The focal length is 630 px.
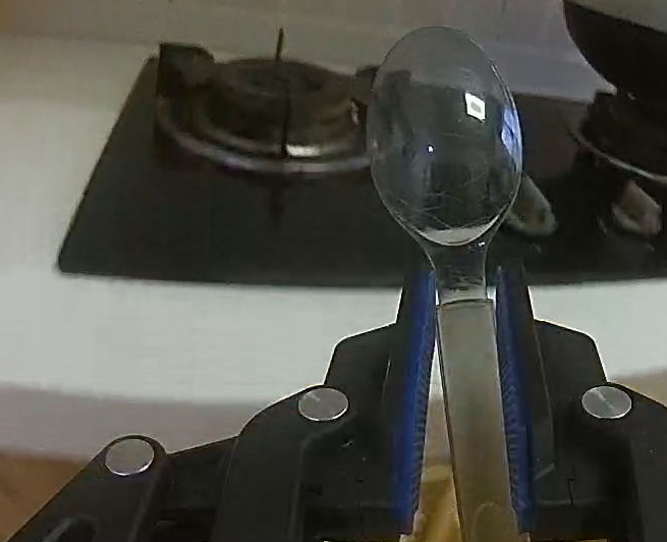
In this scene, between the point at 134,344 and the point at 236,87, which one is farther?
the point at 236,87

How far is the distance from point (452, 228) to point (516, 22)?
0.790 metres

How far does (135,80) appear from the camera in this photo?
0.616 meters

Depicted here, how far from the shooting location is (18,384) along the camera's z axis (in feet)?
0.870

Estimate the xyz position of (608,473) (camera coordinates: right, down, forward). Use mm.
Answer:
(33, 27, 71)

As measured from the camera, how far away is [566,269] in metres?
0.399

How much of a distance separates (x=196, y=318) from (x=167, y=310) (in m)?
0.017

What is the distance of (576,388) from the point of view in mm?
84

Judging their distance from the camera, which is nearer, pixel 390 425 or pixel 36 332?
pixel 390 425

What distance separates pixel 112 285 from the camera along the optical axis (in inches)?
13.25

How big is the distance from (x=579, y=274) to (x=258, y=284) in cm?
20.9

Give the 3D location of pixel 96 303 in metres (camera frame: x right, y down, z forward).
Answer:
(-0.128, 0.022, 0.322)

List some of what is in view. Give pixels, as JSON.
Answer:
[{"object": "clear plastic spoon", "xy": [446, 149]}]

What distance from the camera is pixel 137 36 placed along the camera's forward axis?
74.3 centimetres

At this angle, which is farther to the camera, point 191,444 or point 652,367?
point 652,367

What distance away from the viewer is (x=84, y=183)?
422 millimetres

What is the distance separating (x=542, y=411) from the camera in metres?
0.081

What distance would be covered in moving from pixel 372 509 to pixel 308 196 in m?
0.384
